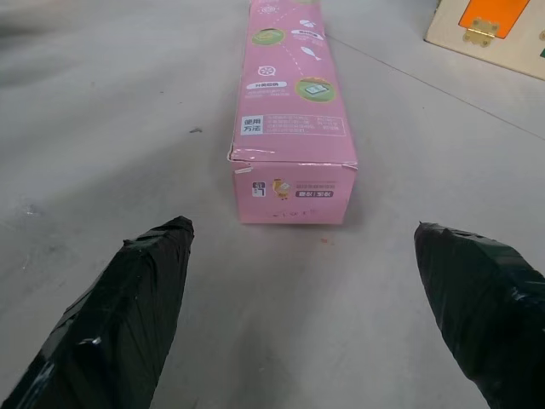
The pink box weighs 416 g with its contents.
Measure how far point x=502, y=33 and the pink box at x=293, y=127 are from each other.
Roughly 11.6 inches in a straight line.

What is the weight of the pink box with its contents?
416 g

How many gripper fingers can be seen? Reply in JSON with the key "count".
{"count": 2}

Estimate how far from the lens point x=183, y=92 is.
I'd say 9.6 inches.

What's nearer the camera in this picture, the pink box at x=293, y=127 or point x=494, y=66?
The pink box at x=293, y=127 is nearer the lens.

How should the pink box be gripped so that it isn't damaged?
Gently, by its long sides

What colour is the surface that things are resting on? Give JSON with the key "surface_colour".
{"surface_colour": "grey"}

